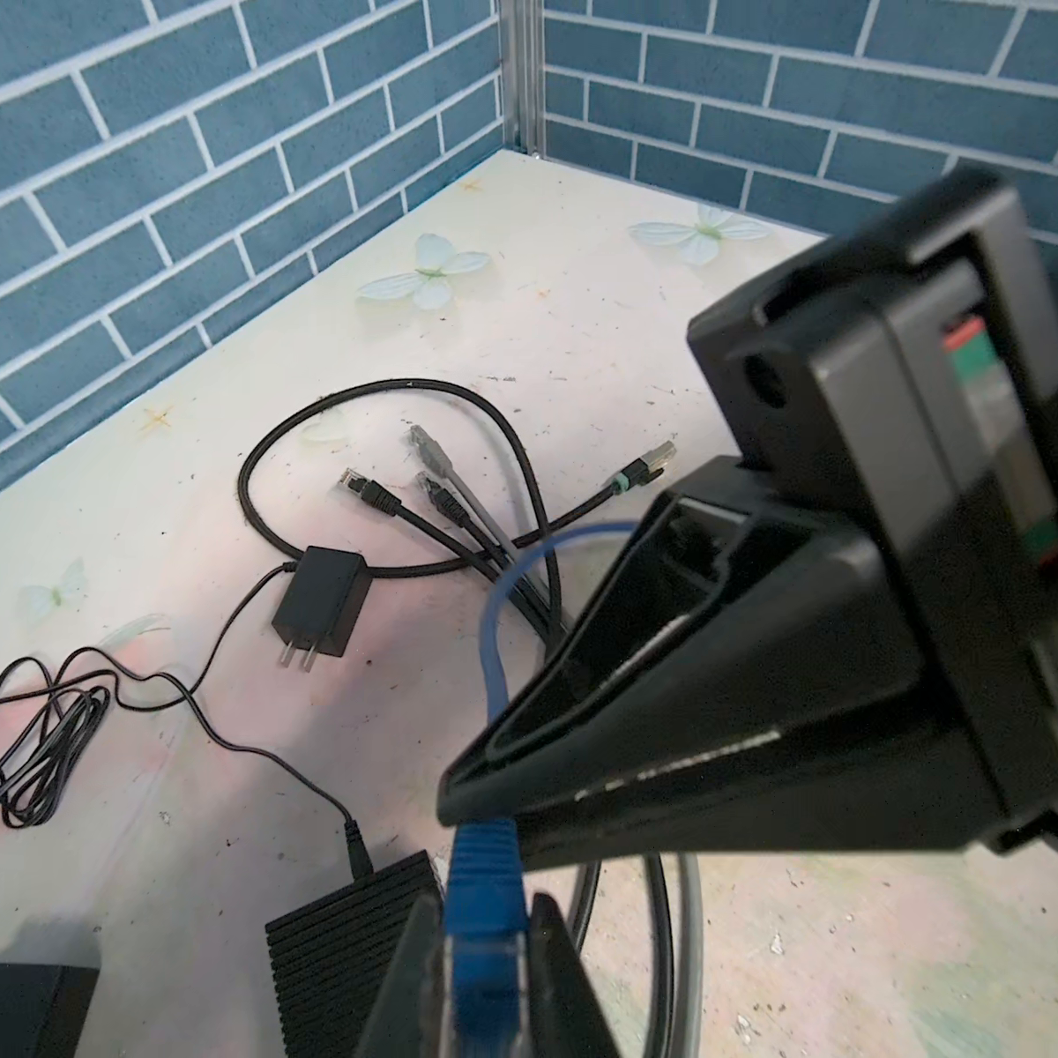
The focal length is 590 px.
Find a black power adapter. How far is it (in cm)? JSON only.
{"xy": [322, 601], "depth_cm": 31.4}
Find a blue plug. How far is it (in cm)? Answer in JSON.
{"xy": [486, 924], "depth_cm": 8.6}
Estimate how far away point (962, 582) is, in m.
0.075
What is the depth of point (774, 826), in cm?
9.1
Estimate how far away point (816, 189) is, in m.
0.535
